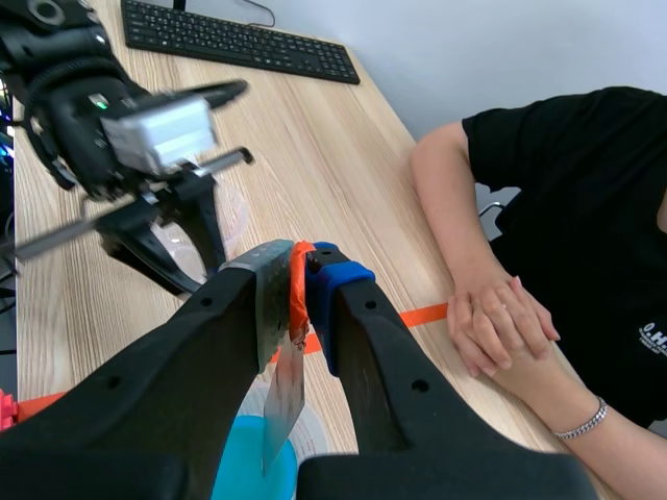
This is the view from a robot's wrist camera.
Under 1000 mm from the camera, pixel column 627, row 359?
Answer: Yes.
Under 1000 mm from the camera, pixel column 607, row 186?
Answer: Yes.
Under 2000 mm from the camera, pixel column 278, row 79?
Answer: Yes.
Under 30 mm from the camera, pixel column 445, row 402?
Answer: No.
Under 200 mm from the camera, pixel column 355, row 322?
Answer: Yes.
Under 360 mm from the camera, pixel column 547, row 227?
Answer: No.
